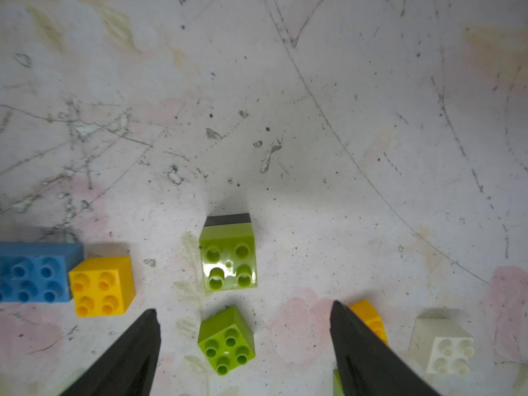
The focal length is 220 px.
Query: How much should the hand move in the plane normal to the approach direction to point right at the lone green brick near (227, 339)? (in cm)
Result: It's 1.2 cm to the left and 6.6 cm down in the gripper's frame.
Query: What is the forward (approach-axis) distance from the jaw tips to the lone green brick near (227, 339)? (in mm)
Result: 35 mm.
